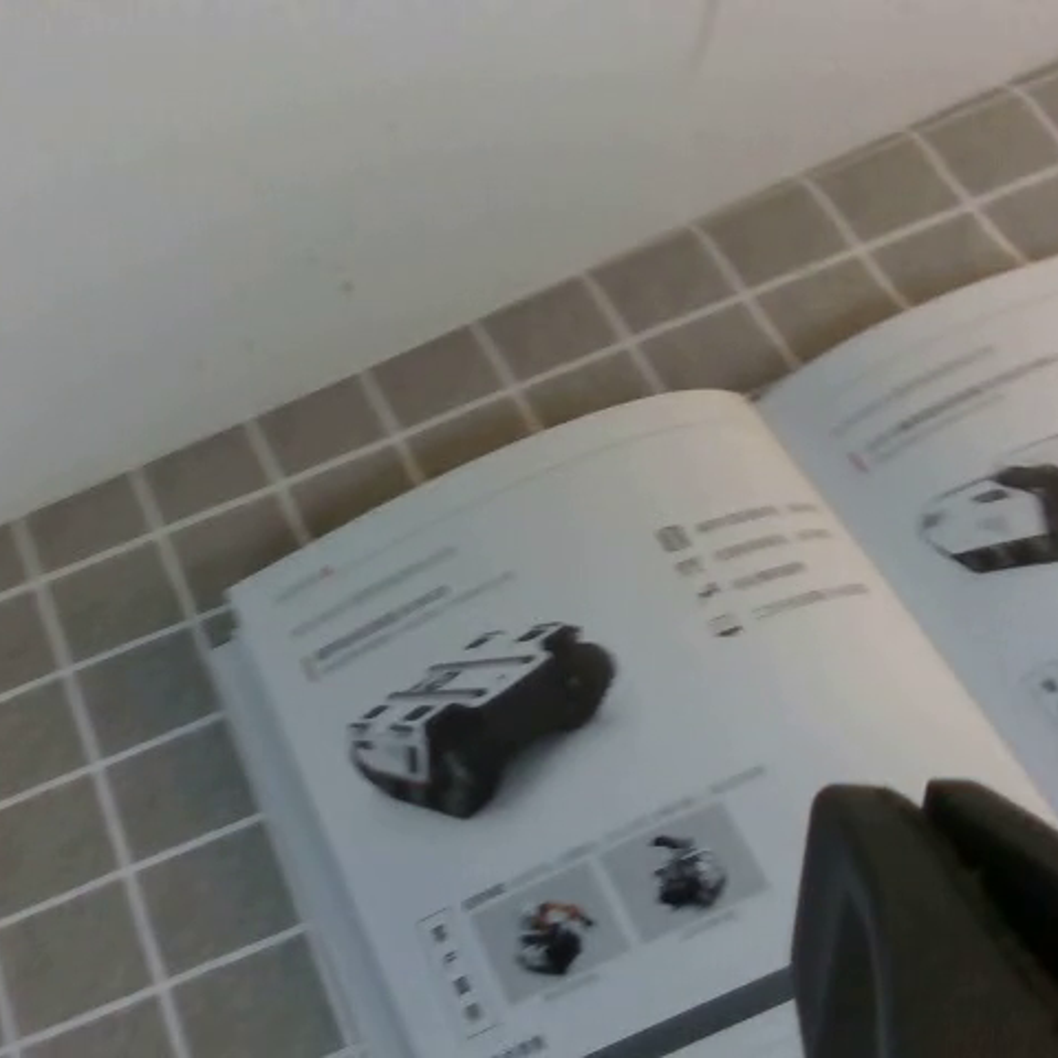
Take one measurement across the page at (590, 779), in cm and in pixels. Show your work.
Actual size ≈ 19.0 cm
Edge pixels: (347, 894), (916, 627)
Size in pixels = sqrt((916 - 347)^2 + (894 - 627)^2) = 629 px
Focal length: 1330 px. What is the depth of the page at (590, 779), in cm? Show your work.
Depth = focal length * actual size / size in pixels = 1330 * 19.0 / 629 = 40.2 cm
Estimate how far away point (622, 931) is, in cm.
37.6
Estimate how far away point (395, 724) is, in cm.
42.5
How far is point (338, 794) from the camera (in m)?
0.42
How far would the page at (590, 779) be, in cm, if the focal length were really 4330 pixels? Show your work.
Depth = focal length * actual size / size in pixels = 4330 * 19.0 / 629 = 130.8 cm
